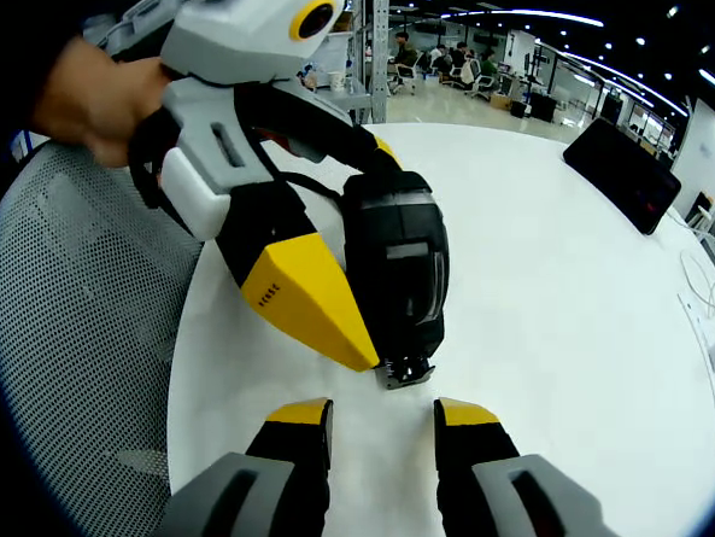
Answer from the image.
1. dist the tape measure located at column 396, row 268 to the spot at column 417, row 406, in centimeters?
8.1 cm
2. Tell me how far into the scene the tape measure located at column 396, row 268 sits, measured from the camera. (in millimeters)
100 mm
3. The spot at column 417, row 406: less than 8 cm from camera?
nope
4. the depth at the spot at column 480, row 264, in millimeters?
186 mm
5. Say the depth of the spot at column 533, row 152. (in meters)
0.352 m
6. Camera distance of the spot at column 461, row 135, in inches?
14.7 in
